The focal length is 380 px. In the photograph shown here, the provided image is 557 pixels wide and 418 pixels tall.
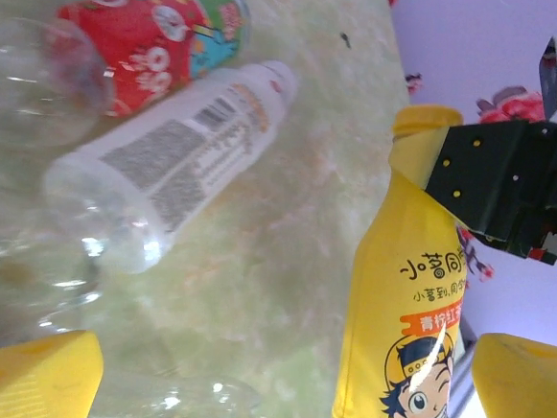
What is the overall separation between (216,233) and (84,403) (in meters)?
0.19

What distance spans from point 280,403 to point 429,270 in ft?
0.56

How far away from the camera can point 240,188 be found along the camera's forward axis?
1.020 feet

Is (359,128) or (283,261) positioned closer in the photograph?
(283,261)

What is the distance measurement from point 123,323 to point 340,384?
0.440 ft

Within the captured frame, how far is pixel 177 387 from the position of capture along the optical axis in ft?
0.78

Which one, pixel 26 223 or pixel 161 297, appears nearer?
pixel 26 223

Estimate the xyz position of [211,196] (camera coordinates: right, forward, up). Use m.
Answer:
(-0.038, 0.217, 0.007)

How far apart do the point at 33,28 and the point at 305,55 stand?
29.0cm

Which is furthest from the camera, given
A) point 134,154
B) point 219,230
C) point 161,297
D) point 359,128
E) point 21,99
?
point 359,128

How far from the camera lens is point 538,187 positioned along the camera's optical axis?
0.590 ft

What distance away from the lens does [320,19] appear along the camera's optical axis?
46.4cm

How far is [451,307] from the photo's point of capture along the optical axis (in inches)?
8.17

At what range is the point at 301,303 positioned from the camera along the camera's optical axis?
0.34 metres

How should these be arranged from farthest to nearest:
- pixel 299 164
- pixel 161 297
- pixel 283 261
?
pixel 299 164 → pixel 283 261 → pixel 161 297

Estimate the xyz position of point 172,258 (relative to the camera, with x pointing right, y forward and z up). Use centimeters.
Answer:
(-7.1, 25.3, -3.3)

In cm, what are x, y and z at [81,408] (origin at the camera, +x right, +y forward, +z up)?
(-4.8, 9.1, -4.9)

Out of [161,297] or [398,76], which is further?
[398,76]

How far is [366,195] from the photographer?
18.28 inches

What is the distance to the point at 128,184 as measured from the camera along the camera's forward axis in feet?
0.55

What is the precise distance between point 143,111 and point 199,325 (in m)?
0.14

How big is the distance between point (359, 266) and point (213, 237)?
0.11m

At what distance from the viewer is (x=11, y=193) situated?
0.632ft
